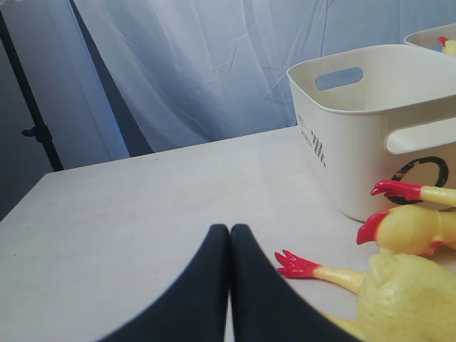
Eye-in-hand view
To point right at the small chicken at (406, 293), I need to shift 11.9 centimetres right and 9.9 centimetres down.
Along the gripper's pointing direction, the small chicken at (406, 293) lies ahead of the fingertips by 8.9 centimetres.
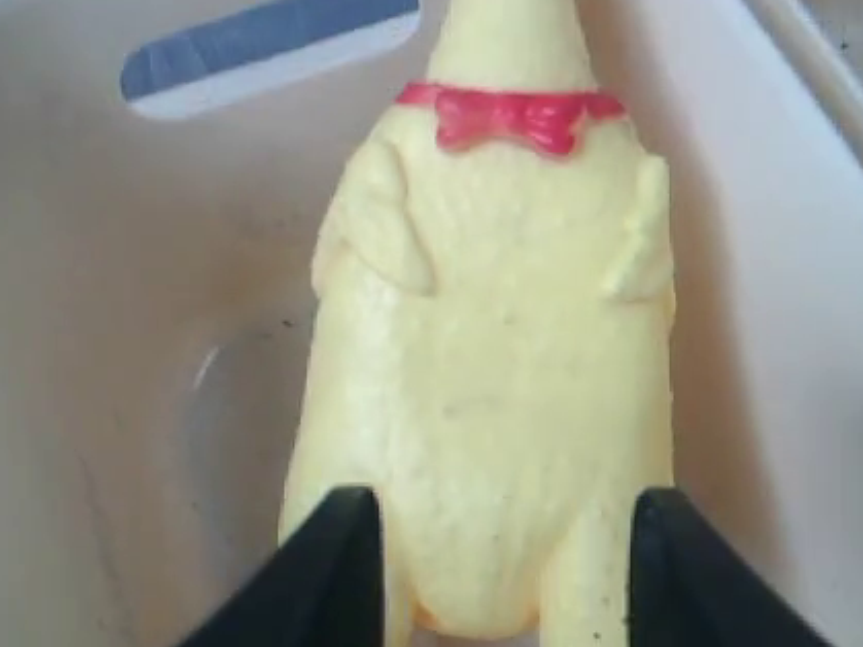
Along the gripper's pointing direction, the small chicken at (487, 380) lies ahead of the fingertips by 9.7 centimetres.
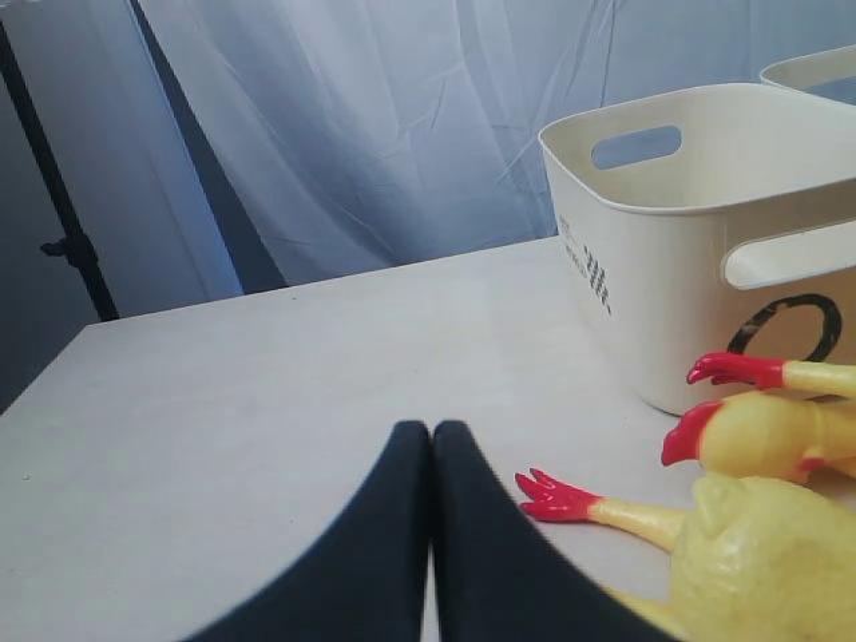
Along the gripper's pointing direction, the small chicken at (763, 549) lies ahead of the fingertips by 9.0 centimetres.
